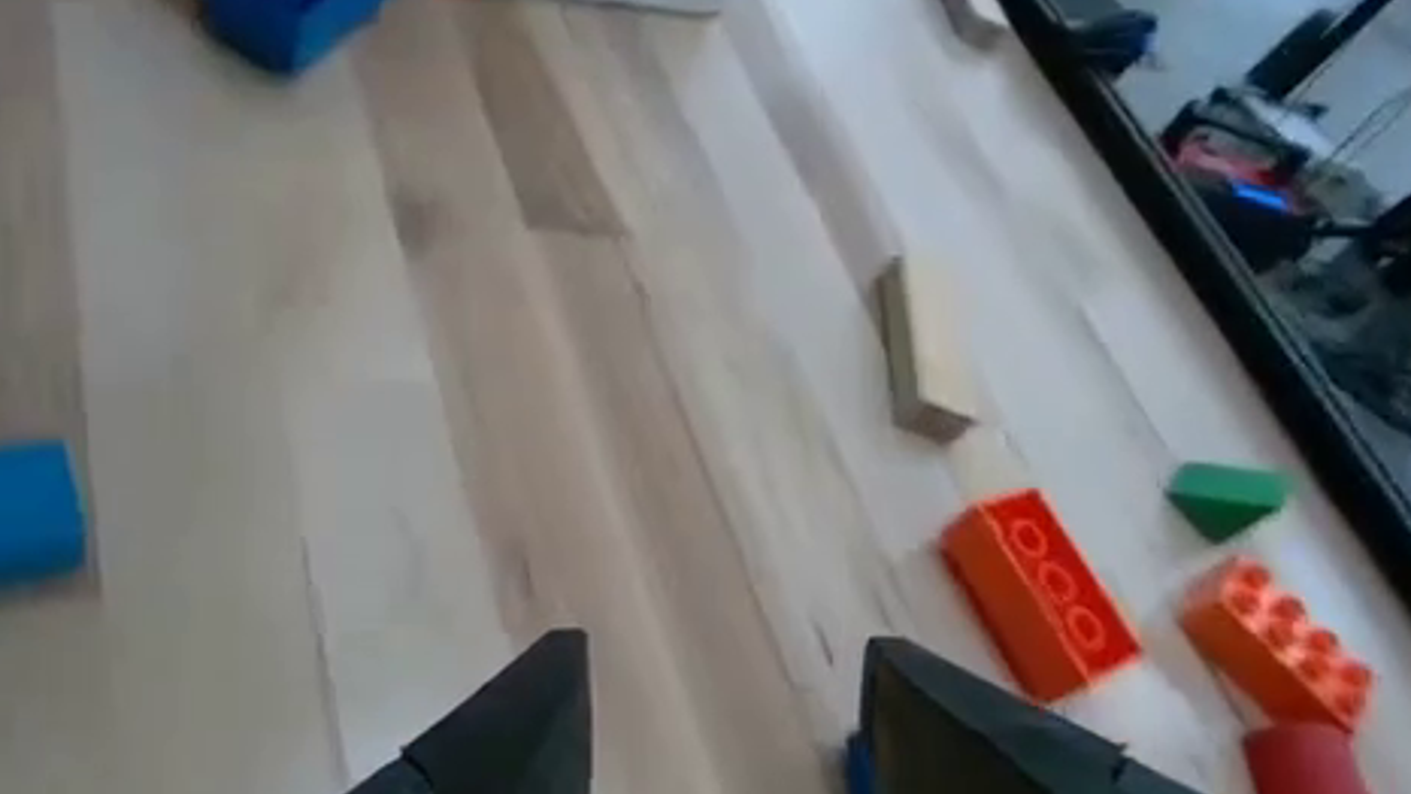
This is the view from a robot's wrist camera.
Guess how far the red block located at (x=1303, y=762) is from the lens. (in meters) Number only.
0.320
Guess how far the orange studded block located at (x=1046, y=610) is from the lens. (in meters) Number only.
0.296
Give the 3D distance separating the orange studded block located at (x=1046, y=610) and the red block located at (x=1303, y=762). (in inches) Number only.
4.4
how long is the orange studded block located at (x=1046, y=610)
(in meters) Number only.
0.062
